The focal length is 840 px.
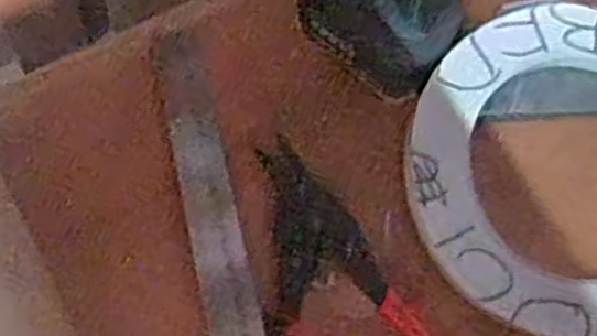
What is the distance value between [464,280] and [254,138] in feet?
0.60

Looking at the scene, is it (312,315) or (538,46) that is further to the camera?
(538,46)

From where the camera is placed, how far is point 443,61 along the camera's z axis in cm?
64.5

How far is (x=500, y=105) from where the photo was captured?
664 millimetres

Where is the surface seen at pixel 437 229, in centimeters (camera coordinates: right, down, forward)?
(9.8, 4.4, 61.4)

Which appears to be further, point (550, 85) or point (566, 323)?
point (550, 85)

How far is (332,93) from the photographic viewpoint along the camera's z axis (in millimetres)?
651

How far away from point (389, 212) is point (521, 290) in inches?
4.17

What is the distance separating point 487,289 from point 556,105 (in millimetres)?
163

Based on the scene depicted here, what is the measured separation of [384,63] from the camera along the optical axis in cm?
64.1

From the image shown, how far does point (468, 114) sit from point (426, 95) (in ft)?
0.11

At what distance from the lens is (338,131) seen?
64.7cm

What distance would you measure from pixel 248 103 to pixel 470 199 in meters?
0.18

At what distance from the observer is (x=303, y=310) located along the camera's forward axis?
1.915ft

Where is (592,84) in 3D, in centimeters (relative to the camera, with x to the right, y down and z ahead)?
(22.5, -6.5, 67.9)

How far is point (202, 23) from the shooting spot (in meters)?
0.65

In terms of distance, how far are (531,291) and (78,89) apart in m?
0.36

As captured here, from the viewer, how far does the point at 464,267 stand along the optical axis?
60.9cm

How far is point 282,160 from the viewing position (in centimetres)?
63.3

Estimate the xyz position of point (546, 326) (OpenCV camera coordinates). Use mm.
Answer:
(172, 111, 609)
